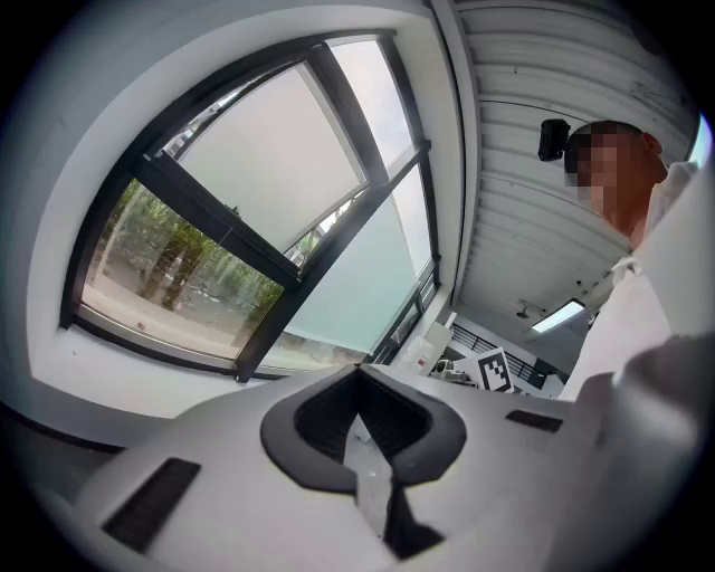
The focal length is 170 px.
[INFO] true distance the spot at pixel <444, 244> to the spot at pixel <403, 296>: 95 cm
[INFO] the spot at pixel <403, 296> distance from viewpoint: 228 cm
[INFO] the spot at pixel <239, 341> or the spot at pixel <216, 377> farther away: the spot at pixel <239, 341>
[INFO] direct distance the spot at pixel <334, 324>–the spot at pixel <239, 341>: 76 cm
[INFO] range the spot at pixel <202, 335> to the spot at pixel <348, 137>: 134 cm
